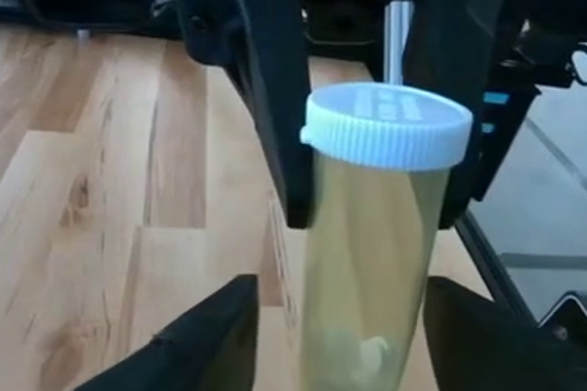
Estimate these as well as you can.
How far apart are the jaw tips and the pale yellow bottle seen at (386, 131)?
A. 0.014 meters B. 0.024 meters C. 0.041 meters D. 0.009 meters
C
